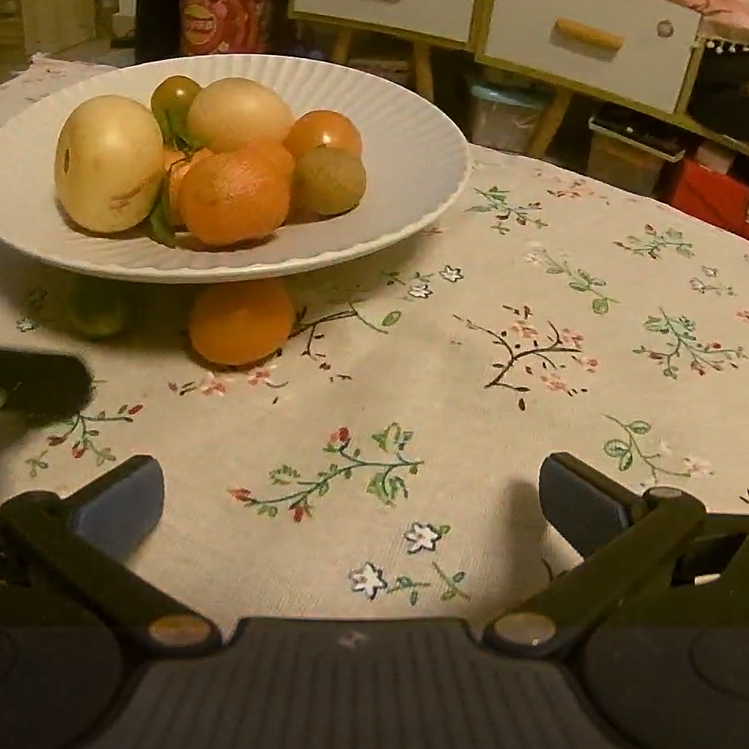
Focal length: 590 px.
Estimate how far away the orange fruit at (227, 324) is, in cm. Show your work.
Actual span: about 3.4 cm
Edges: (188, 328), (294, 319)
Span in the image = sqrt((294 - 188)^2 + (328 - 319)^2) = 106 px
Distance = focal length * actual span / span in the image = 590 * 3.4 / 106 = 18.9 cm
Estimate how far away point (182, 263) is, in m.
0.179
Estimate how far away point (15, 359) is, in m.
0.138
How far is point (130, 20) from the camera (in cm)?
153.7
